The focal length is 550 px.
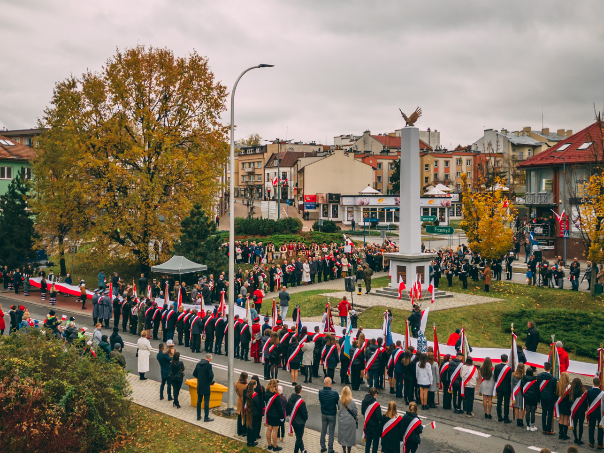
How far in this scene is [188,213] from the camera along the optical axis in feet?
105

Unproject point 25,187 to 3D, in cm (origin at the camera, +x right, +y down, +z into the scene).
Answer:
(-2011, -283, 3856)

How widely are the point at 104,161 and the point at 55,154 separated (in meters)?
8.26

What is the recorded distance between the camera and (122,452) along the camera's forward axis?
1192 centimetres

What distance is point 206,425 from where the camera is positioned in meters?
13.7

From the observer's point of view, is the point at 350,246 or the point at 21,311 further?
the point at 350,246

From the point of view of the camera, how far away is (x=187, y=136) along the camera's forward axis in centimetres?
3385

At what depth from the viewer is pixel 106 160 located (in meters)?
31.3

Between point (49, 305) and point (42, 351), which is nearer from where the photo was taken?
point (42, 351)

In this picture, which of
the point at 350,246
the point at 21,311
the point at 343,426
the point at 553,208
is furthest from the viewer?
the point at 553,208

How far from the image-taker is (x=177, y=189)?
32.7 metres

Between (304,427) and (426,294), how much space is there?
16786 millimetres

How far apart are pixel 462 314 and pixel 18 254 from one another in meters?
29.6

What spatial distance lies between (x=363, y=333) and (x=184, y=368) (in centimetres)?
582

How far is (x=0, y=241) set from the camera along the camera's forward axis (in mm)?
36710

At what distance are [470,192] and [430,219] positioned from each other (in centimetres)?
3678

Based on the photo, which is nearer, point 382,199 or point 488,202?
point 488,202

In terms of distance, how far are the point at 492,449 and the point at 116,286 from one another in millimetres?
20042

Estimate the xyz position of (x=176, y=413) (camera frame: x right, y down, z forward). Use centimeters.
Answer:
(-333, 491, 1443)

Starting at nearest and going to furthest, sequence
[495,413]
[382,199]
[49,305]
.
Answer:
1. [495,413]
2. [49,305]
3. [382,199]

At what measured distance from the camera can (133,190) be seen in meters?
31.8

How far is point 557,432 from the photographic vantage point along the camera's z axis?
1322cm

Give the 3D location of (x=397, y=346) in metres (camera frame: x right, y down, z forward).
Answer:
(2.75, 3.49, 16.30)
